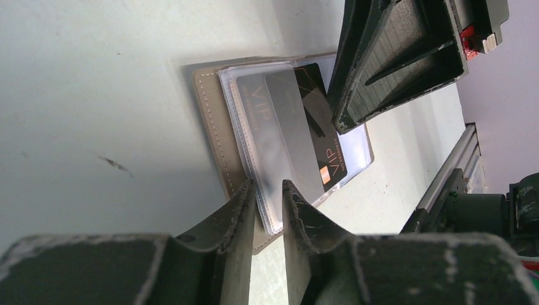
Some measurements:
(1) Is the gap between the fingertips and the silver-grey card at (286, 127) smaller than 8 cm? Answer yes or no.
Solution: yes
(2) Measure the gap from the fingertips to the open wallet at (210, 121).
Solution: approx. 4.6 cm
